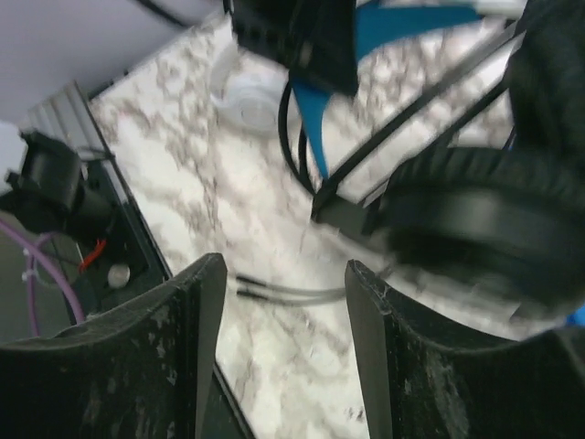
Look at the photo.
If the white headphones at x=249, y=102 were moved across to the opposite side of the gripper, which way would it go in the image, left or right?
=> right
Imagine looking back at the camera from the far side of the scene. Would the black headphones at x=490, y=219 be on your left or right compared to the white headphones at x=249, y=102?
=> left
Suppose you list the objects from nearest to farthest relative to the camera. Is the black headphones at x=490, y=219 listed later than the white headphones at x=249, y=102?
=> no
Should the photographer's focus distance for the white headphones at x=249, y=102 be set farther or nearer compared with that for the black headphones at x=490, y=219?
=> farther
